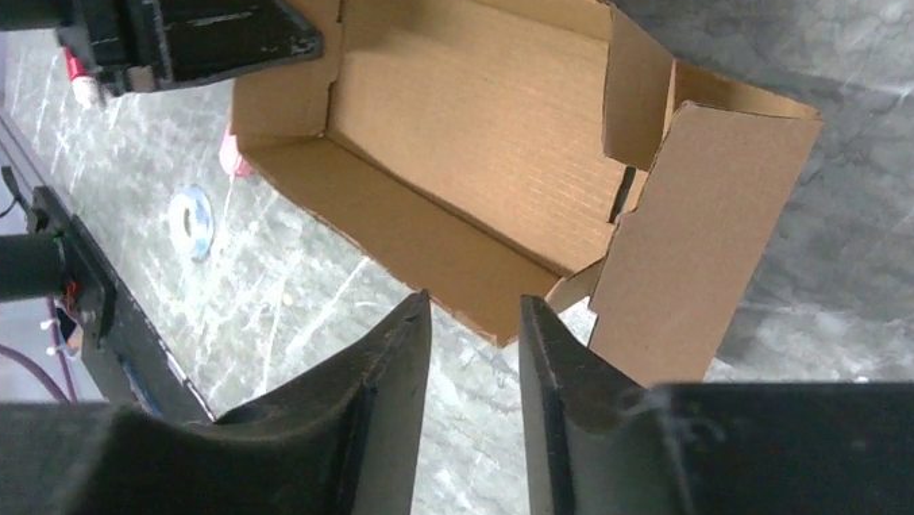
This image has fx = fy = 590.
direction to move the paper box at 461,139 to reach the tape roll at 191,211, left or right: left
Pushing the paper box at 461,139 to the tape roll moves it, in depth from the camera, farther
